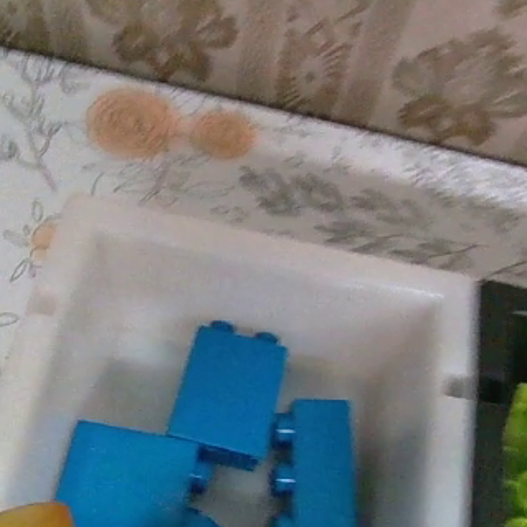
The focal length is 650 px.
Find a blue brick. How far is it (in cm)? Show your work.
Position in the image: (233, 372)
Edges: (212, 459), (244, 336)
Size in pixels = sqrt((244 - 212)**2 + (459 - 336)**2) = 127 px
Actual size ~ 4.1 cm
Depth = focal length * actual size / size in pixels = 650 * 4.1 / 127 = 21.0 cm
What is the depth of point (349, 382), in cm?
24.1
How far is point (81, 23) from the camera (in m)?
0.297
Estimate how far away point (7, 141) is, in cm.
27.6
